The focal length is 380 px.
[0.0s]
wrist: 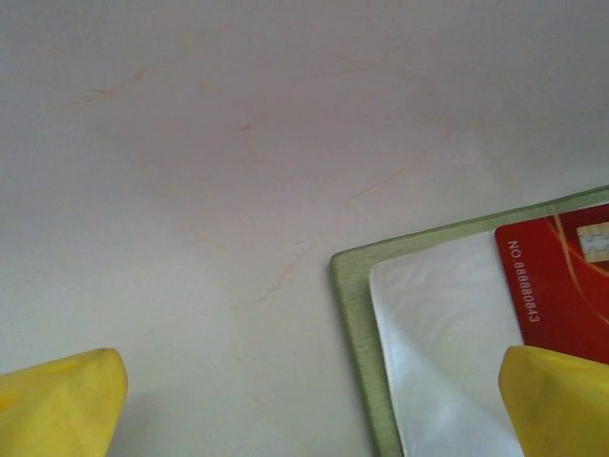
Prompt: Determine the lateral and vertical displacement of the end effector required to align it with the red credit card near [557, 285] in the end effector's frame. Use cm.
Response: 8.3 to the right, 0.1 up

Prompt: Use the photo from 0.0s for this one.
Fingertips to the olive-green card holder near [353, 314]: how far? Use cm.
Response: 3.7

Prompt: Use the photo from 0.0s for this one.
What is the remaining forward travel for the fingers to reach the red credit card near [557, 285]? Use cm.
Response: 3.5

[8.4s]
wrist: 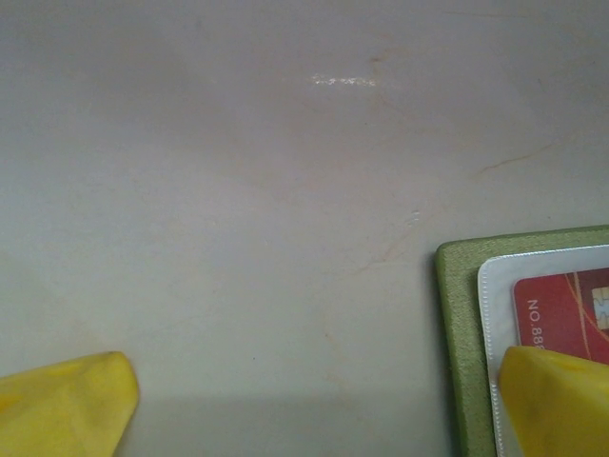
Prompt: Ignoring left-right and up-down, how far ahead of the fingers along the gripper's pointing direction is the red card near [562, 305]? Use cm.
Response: 1.4

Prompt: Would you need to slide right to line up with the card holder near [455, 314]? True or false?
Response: True

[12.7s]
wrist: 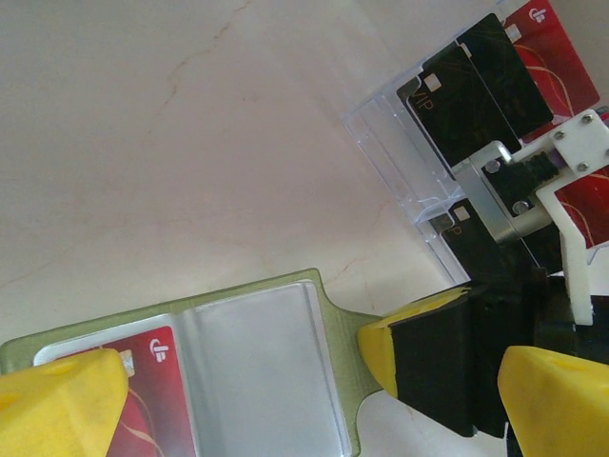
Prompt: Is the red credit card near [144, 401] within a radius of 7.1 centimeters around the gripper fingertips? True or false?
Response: False

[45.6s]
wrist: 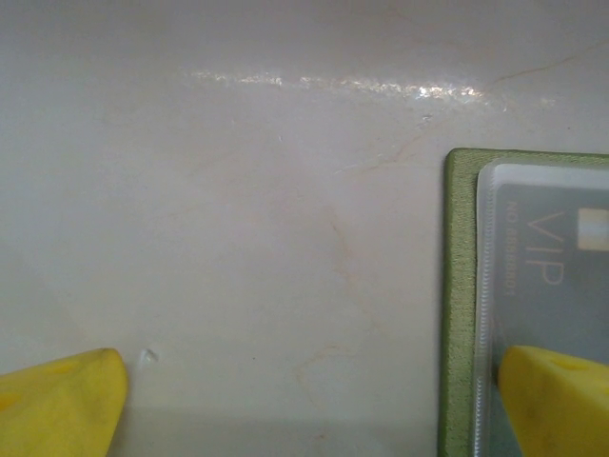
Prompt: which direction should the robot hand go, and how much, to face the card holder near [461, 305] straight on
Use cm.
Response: 4.1 to the right, 0.9 up

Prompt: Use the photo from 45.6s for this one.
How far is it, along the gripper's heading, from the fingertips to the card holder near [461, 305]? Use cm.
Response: 1.4

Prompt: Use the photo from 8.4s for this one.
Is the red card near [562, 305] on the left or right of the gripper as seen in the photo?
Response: right

